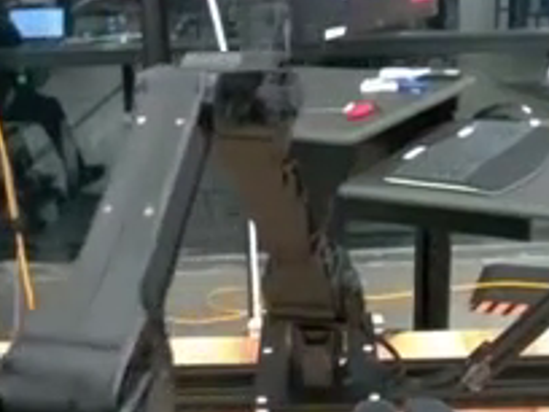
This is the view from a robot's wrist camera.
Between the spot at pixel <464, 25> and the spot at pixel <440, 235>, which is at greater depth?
spot at pixel <464, 25>
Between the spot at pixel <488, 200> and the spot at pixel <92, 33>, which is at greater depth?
spot at pixel <92, 33>
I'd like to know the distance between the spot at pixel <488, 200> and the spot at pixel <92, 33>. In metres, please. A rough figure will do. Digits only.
2.7
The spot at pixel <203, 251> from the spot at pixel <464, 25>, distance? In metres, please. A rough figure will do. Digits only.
1.4
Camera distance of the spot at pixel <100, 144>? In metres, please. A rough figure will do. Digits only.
3.6
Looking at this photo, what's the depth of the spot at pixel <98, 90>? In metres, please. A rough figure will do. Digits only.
3.6
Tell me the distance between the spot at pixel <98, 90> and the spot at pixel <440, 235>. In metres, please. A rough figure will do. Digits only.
2.5
